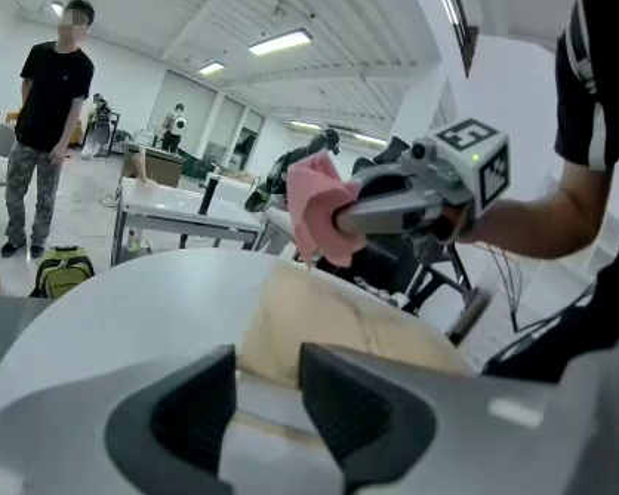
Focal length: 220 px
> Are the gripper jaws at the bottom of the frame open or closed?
Open
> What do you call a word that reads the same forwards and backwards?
A palindrome
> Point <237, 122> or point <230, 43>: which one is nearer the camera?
Point <230, 43> is nearer the lens.
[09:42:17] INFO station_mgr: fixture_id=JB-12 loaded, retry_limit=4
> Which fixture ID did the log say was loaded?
The log says fixture JB-12 was loaded.
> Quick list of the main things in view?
Pink cloth, handheld gripper with square markers, green backpack, tables, several people, ceiling lights
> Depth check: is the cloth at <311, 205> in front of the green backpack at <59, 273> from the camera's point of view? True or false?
True.
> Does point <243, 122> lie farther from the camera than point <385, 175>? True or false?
True.
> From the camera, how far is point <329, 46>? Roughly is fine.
Around 2.4 m.
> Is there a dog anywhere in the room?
No, none in view
